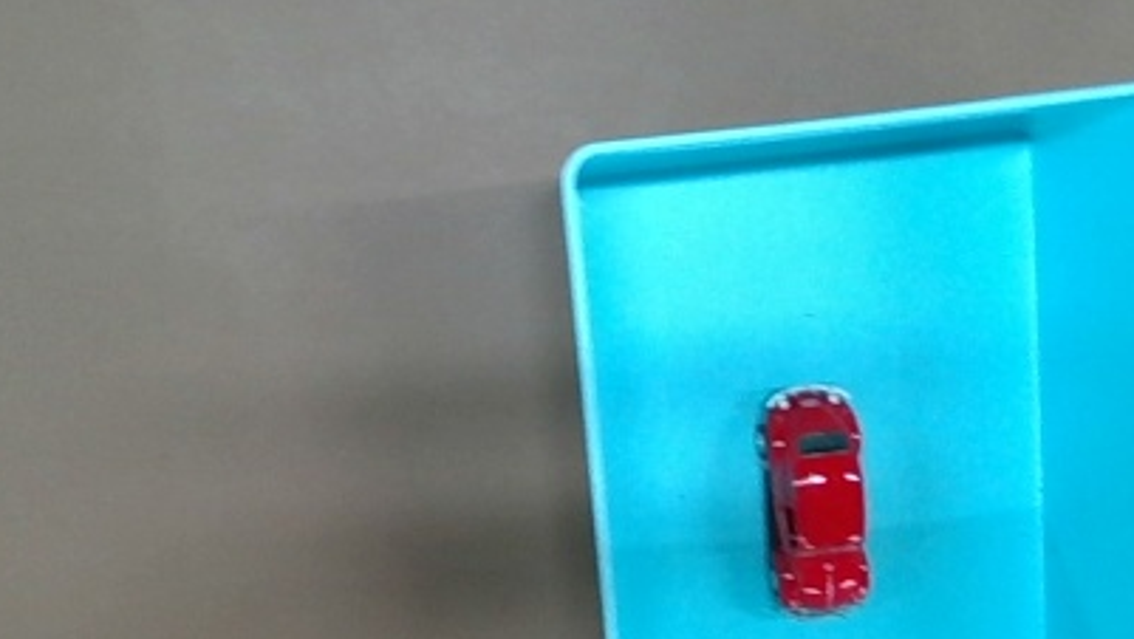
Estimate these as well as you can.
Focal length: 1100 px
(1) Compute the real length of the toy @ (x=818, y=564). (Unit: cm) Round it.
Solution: about 11 centimeters
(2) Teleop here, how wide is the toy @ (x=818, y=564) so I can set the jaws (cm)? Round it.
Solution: about 4 centimeters
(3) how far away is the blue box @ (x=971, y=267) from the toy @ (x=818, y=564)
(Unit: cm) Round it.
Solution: about 16 centimeters
